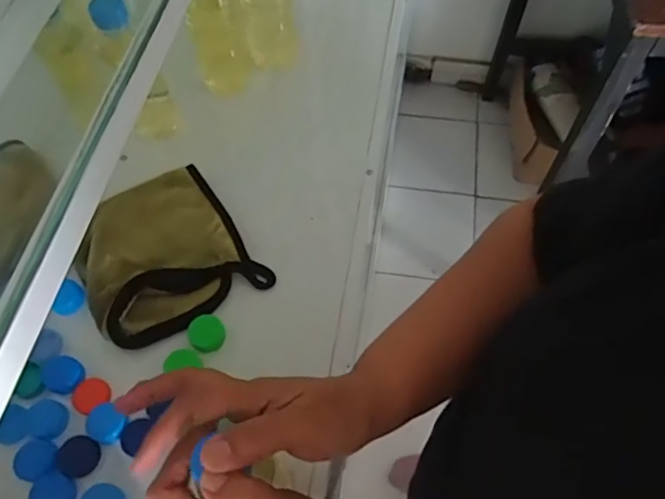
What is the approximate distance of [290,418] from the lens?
0.30 meters

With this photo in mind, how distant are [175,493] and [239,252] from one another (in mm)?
255

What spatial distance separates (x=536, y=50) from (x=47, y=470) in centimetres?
150.4

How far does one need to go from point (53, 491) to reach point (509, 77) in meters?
1.52

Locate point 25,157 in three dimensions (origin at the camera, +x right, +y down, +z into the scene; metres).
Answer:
(-0.323, -0.096, 0.567)

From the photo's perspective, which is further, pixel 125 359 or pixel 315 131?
pixel 315 131

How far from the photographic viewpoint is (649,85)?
119.8 centimetres

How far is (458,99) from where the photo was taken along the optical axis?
1633mm

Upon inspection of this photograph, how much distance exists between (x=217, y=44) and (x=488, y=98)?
1208 mm

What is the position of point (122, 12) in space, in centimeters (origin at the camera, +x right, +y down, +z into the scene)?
(-18.8, -21.3, 48.4)

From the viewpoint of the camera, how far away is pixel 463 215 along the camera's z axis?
149.4 centimetres

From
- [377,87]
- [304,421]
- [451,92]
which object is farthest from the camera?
[451,92]

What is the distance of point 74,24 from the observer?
513mm

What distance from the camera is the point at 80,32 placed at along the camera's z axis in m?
0.52

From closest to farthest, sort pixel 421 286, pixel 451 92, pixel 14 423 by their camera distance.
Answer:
pixel 14 423
pixel 421 286
pixel 451 92

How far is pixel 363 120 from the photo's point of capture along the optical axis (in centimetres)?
106.0

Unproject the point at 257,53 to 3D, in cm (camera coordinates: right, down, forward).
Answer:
(-8.7, -22.8, 63.0)

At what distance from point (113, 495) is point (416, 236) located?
3.678ft

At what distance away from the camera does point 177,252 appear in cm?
51.9

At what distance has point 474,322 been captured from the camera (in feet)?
1.24

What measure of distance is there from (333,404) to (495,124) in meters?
1.44

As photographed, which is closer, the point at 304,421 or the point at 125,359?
the point at 304,421

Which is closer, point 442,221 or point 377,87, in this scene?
point 377,87
